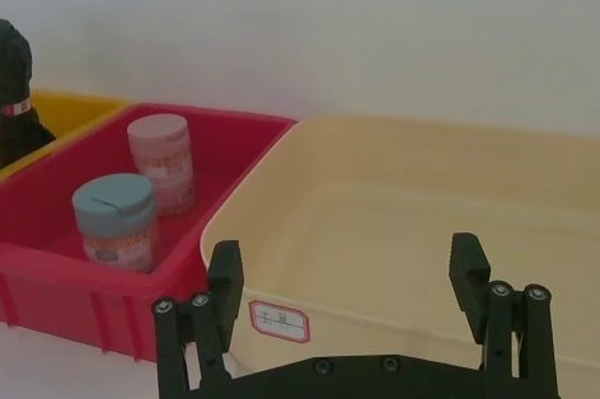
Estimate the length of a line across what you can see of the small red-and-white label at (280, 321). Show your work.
Actual span ≈ 3.1 cm
Edge pixels: (251, 314), (309, 329)
Span in pixels = √((309 − 251)² + (329 − 314)²) = 60 px
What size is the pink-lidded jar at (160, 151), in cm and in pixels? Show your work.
Actual span ≈ 8.7 cm
Edge pixels: (155, 114), (169, 213)
Span in pixels = √((169 − 155)² + (213 − 114)²) = 100 px
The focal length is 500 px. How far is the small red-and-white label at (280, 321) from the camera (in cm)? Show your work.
Distance = focal length × actual span / span in pixels = 500 × 3.1 / 60 = 25.8 cm
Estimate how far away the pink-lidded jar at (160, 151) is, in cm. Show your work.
Distance = focal length × actual span / span in pixels = 500 × 8.7 / 100 = 43.5 cm
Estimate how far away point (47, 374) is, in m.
0.297
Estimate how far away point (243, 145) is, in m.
0.481
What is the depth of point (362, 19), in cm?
43.2
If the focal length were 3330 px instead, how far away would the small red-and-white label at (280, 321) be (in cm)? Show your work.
Distance = focal length × actual span / span in pixels = 3330 × 3.1 / 60 = 172.1 cm
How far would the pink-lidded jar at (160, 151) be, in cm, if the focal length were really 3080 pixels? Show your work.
Distance = focal length × actual span / span in pixels = 3080 × 8.7 / 100 = 268.0 cm
